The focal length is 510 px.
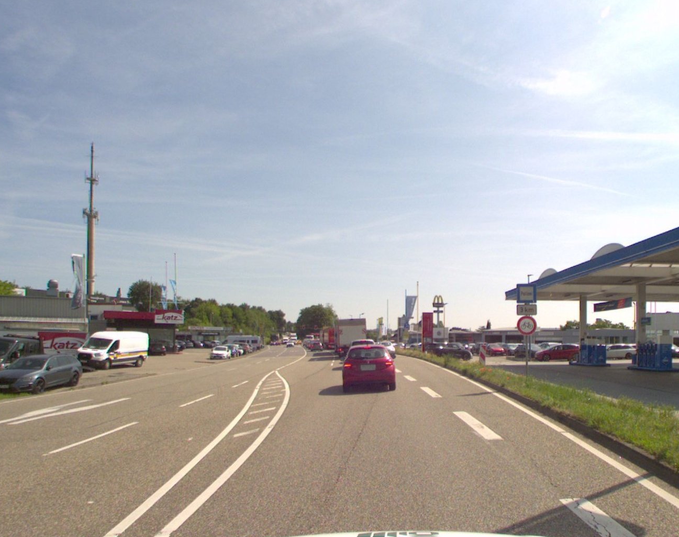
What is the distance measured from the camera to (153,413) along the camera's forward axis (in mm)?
12726

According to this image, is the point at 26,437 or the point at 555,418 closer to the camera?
the point at 555,418

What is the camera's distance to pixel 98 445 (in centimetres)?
867

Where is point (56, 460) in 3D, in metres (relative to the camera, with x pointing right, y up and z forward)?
(-4.05, -2.78, 7.50)

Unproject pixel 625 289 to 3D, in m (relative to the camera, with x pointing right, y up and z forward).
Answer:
(19.46, -1.38, 32.68)

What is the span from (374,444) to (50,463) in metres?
4.56

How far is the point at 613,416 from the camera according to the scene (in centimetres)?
701

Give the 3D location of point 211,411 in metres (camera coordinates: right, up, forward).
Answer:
(-3.13, -3.53, 12.64)

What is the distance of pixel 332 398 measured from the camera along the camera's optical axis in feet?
45.6

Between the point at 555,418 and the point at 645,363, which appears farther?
the point at 645,363

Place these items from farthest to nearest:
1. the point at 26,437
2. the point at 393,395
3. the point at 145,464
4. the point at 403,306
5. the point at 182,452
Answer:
the point at 403,306 > the point at 393,395 > the point at 26,437 > the point at 182,452 > the point at 145,464

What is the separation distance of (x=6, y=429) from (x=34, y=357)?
12565mm

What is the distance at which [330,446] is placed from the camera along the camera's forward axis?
7.25m

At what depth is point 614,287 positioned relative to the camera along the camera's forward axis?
3269cm

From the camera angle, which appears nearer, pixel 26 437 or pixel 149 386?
pixel 26 437

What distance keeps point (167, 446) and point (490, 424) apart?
5.42 meters

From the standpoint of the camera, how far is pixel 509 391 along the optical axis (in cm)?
1275

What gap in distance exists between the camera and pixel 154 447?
26.5ft

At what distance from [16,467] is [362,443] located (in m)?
4.86

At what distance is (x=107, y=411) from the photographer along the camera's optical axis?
13.9m

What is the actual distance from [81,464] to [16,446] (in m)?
2.74

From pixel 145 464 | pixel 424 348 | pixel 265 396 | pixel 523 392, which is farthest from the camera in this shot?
pixel 424 348

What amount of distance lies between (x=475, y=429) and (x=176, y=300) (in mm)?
60577
